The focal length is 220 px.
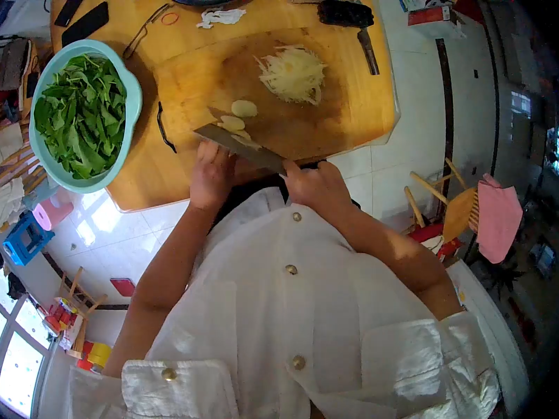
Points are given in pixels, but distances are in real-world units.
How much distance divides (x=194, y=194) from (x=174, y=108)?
187mm

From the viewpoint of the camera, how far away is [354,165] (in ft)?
4.423

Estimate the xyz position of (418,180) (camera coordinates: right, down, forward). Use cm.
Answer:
(112.0, -22.3, 144.5)

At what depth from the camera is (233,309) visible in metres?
0.151

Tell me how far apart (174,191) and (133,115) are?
0.768 ft

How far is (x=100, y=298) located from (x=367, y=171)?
2679 millimetres

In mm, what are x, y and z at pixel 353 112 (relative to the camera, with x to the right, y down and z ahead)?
(165, -208, 413)

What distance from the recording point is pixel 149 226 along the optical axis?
1280 mm

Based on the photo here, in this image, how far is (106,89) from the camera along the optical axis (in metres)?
0.240

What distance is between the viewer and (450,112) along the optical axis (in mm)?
1211

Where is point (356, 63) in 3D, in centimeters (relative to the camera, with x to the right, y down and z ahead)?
(17.5, -31.4, 36.5)

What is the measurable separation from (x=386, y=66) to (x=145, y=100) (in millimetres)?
545

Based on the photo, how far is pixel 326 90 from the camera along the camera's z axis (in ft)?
1.236

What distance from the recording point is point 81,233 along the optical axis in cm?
191.6

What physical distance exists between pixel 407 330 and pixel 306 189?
204 mm

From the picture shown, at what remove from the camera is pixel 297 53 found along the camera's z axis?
30.7cm

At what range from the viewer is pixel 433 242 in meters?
1.112

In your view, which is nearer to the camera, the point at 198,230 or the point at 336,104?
the point at 198,230

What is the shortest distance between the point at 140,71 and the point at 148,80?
3.0 centimetres
